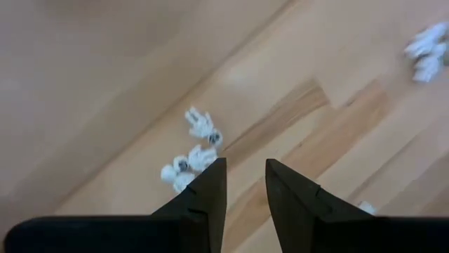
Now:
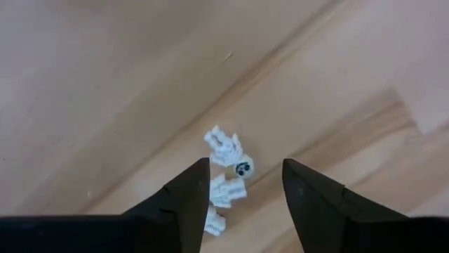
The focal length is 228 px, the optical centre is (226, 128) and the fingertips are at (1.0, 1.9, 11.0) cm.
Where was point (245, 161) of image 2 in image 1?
[215, 132]
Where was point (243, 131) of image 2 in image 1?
[213, 110]
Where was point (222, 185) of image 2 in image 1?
[198, 152]
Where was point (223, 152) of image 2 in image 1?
[199, 126]
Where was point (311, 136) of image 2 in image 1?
[261, 114]
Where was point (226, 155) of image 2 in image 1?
[201, 128]
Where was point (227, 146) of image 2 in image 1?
[202, 122]
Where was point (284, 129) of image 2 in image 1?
[242, 108]
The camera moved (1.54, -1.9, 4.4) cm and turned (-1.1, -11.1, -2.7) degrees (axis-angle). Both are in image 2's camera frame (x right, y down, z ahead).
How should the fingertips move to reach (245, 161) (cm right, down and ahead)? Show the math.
Same point in image 1: (215, 132)
Lens distortion: small
With the camera's turn undone = (215, 132) rotated by (1.1, 11.1, 2.7) degrees = (259, 128)
Parallax in y = 128 - 161 = -33 px
Pixels from centre = 128 - 128 = 0 px
Depth = (focal length * move down - pixels from centre * move ahead) / parallax = (228 * (-1.9) - 0 * 4.4) / (-33) = (-433.2 - 0) / (-33) = -433.2 / (-33) = 13.1 cm
Right of the camera = (x - centre x) * depth / focal length = (245 - 226) * 13.1 / 228 = 1.1 cm
Down from the camera = (y - centre y) * depth / focal length = (161 - 128) * 13.1 / 228 = 1.9 cm
From the fingertips = (right, down, depth) - fingertips = (1.1, 1.9, 13.1) - (1.0, 1.9, 11.0) = (0.1, 0.0, 2.1) cm
Between the fingers? no
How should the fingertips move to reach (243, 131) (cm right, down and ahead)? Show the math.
Same point in image 1: (213, 110)
Lens distortion: small
With the camera's turn undone = (213, 110) rotated by (1.1, 11.1, 2.7) degrees = (258, 106)
Parallax in y = 106 - 131 = -25 px
Pixels from centre = 106 - 128 = -22 px
Depth = (focal length * move down - pixels from centre * move ahead) / parallax = (228 * (-1.9) - (-22) * 4.4) / (-25) = (-433.2 - (-96.8)) / (-25) = -336.4 / (-25) = 13.5 cm
Right of the camera = (x - centre x) * depth / focal length = (243 - 226) * 13.5 / 228 = 1.0 cm
Down from the camera = (y - centre y) * depth / focal length = (131 - 128) * 13.5 / 228 = 0.2 cm
From the fingertips = (right, down, depth) - fingertips = (1.0, 0.2, 13.5) - (1.0, 1.9, 11.0) = (0.0, -1.7, 2.5) cm
Between the fingers? no
